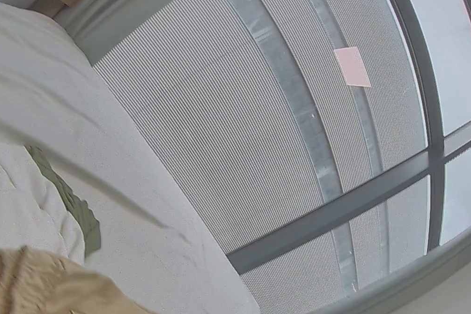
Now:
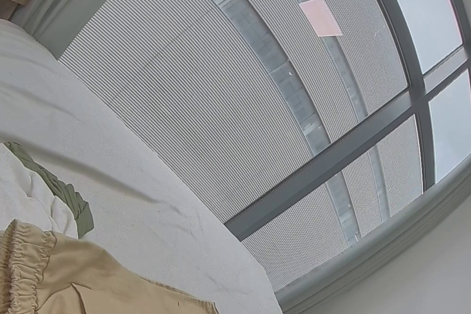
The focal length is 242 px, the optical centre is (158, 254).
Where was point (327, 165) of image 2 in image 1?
[336, 214]
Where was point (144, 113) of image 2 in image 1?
[167, 134]
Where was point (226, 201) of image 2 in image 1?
[232, 233]
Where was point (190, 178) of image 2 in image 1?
[201, 205]
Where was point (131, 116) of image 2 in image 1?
[153, 135]
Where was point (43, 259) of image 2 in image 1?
[47, 289]
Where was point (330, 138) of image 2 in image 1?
[342, 186]
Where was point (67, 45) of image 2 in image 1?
[104, 54]
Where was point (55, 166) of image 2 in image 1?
[72, 177]
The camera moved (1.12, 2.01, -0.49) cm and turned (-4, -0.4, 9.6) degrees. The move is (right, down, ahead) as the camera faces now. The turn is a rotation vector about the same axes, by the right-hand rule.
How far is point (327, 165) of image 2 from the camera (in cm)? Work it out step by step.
Same point in image 1: (336, 214)
Lens distortion: too large to triangulate
Depth ≈ 119.2 cm
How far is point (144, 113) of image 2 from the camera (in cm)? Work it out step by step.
Same point in image 1: (167, 134)
Lens distortion: too large to triangulate
Depth ≈ 106.8 cm
